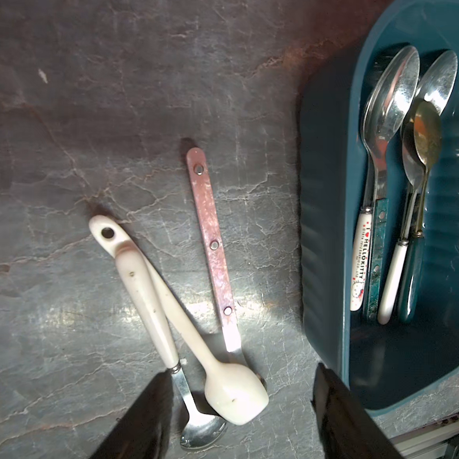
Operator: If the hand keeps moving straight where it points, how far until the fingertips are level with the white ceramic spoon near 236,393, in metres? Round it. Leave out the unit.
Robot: 0.06
